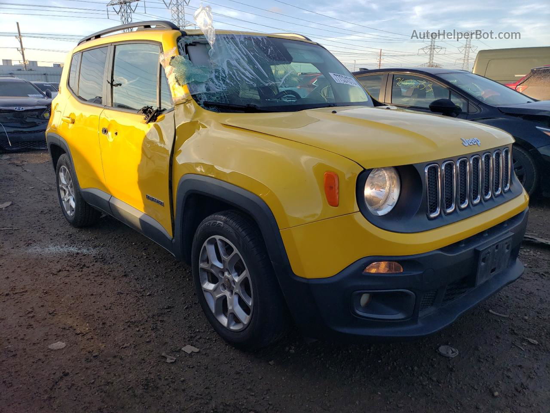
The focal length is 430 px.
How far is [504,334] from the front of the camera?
8.84ft

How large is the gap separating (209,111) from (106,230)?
8.44 feet

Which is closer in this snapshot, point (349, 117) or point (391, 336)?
point (391, 336)

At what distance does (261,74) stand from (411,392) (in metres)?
2.16

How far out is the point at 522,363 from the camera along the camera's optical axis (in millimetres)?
2418

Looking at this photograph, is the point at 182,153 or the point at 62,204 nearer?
the point at 182,153

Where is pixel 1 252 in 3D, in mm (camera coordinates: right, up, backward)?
(-2548, -426, -4031)

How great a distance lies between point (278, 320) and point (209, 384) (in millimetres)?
506

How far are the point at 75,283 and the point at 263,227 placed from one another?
2.08 meters

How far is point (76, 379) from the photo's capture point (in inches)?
91.4

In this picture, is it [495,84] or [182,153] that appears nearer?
[182,153]

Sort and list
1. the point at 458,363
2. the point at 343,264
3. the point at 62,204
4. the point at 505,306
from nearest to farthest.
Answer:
the point at 343,264
the point at 458,363
the point at 505,306
the point at 62,204

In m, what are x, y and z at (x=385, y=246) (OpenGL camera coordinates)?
(0.48, -0.17, -1.88)

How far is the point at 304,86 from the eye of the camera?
3094 millimetres

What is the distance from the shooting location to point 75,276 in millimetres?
3543

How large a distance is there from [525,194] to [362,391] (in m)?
1.60

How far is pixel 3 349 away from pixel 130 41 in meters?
2.31

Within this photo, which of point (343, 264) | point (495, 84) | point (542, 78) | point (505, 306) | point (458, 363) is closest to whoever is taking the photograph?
point (343, 264)

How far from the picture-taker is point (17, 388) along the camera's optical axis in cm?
225

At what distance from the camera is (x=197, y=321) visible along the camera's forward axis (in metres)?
2.90

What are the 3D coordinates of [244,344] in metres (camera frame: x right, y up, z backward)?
(-0.17, -0.77, -2.42)

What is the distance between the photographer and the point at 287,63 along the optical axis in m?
3.21

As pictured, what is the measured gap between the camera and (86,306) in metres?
3.08
